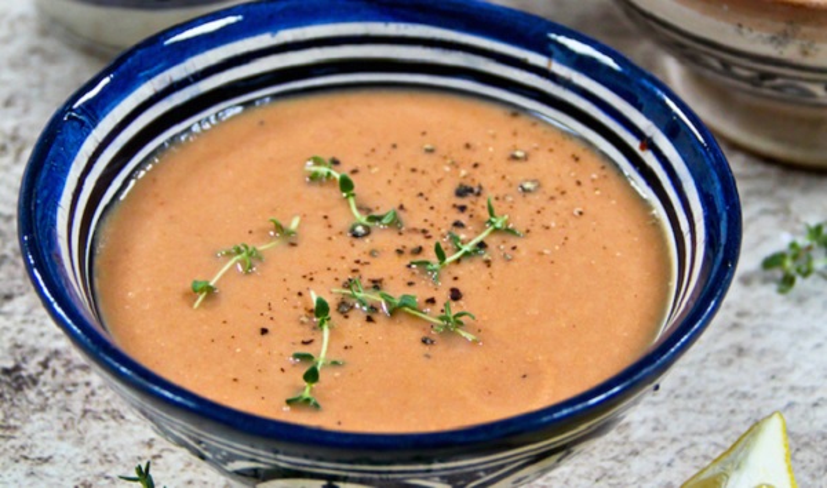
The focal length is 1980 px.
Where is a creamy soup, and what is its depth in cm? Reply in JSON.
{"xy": [434, 193], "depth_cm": 45.5}
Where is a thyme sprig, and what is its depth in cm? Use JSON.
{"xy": [407, 308], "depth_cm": 41.6}
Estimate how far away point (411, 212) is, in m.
0.448
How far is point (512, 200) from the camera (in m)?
0.453
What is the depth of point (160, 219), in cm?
44.4
